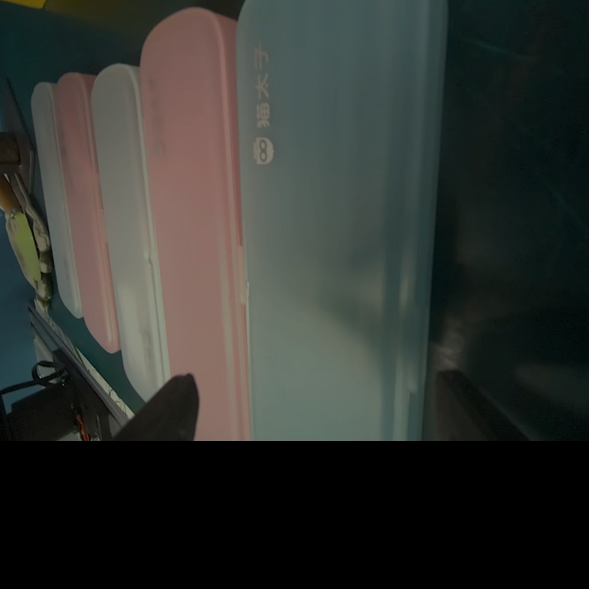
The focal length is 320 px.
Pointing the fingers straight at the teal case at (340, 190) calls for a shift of 0.009 meters right and 0.048 meters up.
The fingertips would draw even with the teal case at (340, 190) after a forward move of 0.029 meters.
